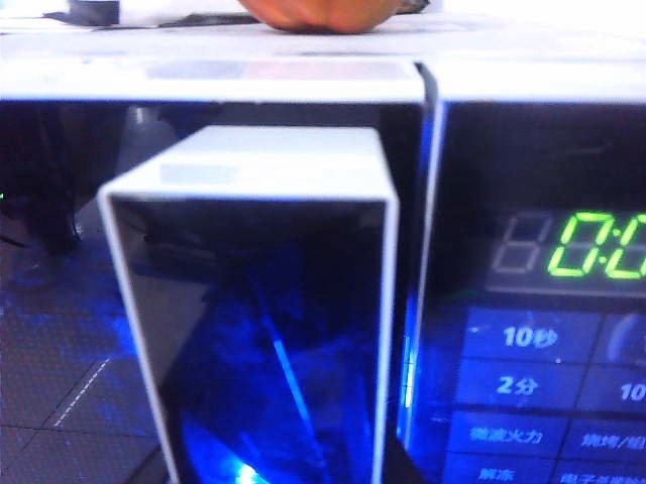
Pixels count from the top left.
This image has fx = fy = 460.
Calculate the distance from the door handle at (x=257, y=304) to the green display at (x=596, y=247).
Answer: Approx. 7.1 centimetres.
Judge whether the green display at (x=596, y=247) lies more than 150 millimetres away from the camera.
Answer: No.
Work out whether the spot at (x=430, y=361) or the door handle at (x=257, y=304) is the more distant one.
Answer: The spot at (x=430, y=361).
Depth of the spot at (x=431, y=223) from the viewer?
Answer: Approx. 9.1 centimetres.
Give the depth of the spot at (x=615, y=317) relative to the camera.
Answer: Approx. 9.7 centimetres.
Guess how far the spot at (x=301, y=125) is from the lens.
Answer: Approx. 7.9 centimetres.
